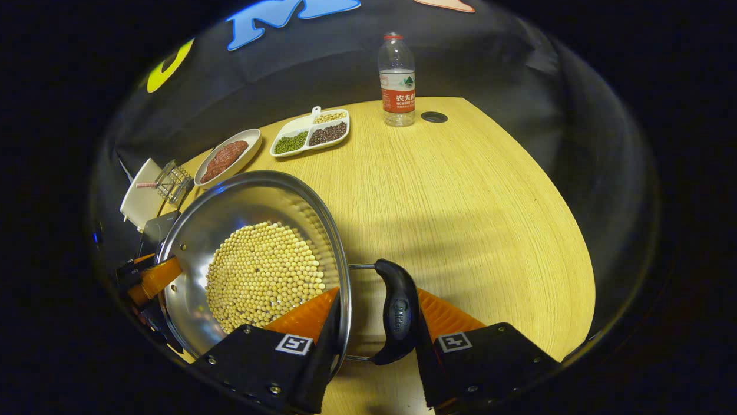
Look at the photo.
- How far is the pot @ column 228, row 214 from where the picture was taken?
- Estimated at 0.192 m.
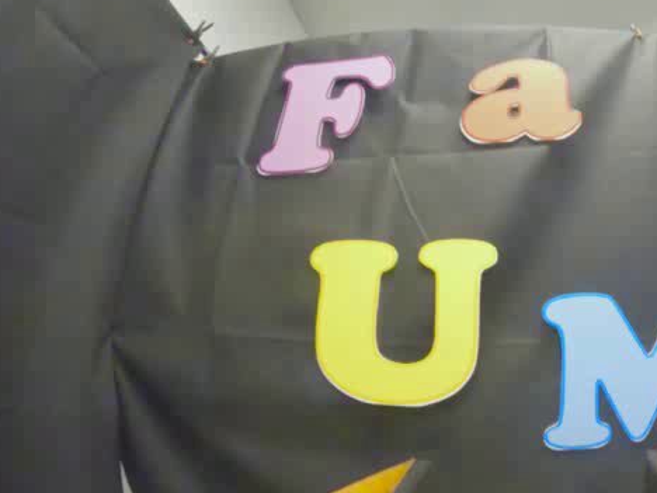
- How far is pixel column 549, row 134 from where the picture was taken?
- Estimated at 0.819 m.
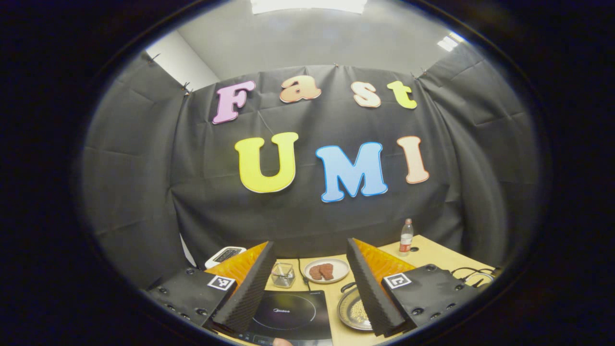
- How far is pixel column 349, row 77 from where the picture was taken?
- Estimated at 0.870 m.
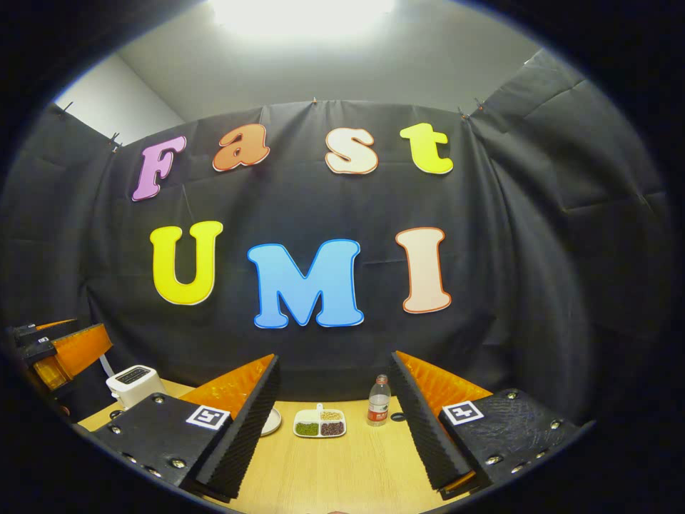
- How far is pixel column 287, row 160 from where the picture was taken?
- Estimated at 0.716 m.
